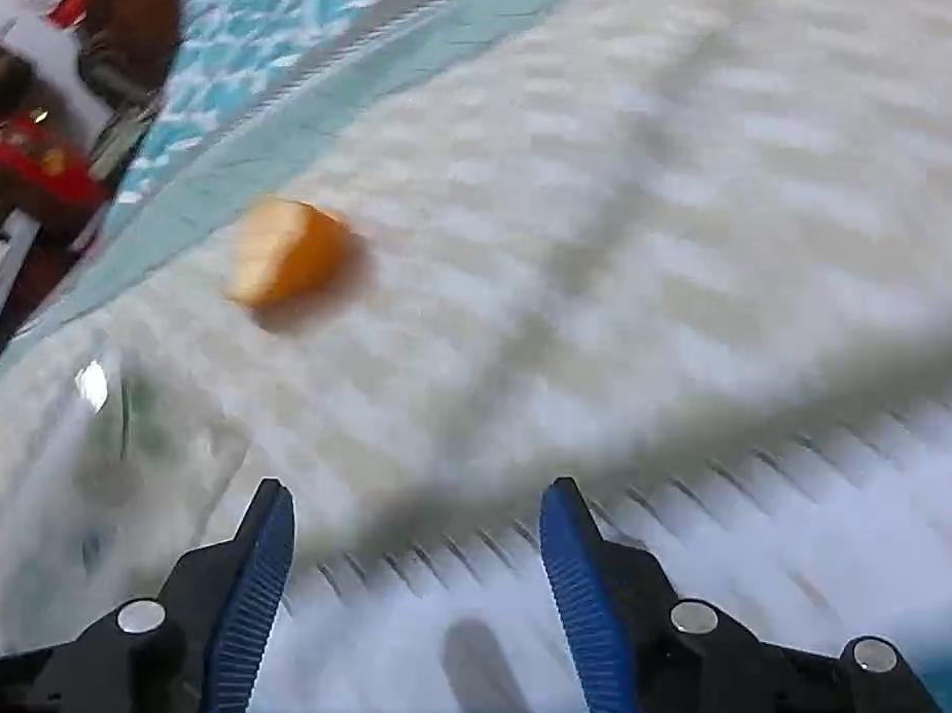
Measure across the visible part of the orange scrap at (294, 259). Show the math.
True size ≈ 4.8 cm
Opposite edges: (288, 305), (302, 201)
Size in the image = √((302 - 288)² + (305 - 201)²) = 105 px
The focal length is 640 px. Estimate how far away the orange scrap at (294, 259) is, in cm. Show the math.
Depth = focal length × true size / size in the image = 640 × 4.8 / 105 = 29.3 cm
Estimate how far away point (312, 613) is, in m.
0.175
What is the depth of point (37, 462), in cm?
42.5
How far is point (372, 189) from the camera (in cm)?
30.2
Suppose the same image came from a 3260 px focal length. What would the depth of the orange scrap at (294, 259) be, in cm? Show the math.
Depth = focal length × true size / size in the image = 3260 × 4.8 / 105 = 149.0 cm
